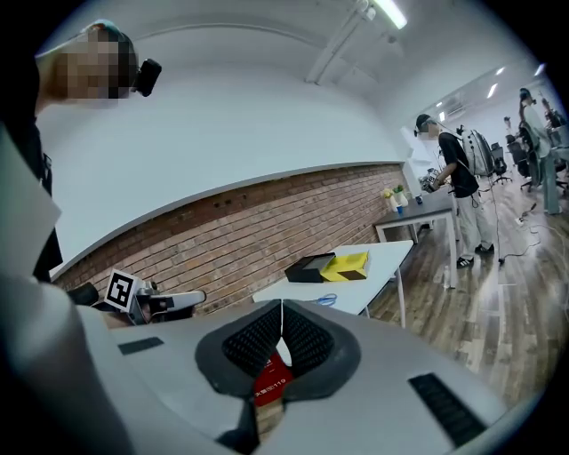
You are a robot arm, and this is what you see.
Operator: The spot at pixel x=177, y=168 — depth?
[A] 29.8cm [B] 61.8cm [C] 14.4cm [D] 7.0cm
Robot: [B]
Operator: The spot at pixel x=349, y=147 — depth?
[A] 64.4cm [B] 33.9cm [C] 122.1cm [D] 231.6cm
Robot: [C]
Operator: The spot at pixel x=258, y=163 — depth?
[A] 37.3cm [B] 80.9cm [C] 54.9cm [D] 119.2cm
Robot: [B]
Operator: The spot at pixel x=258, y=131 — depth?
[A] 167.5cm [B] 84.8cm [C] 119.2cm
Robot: [B]
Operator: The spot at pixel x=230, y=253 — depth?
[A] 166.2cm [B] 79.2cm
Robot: [B]
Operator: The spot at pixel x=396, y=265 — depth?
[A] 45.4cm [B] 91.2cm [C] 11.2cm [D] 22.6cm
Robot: [A]
